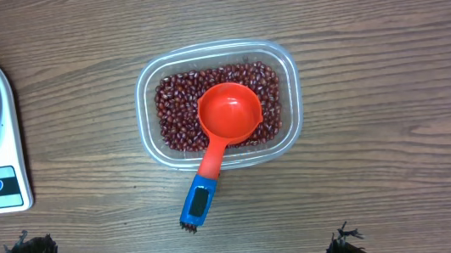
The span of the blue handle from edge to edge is 22 mm.
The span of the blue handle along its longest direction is 44 mm.
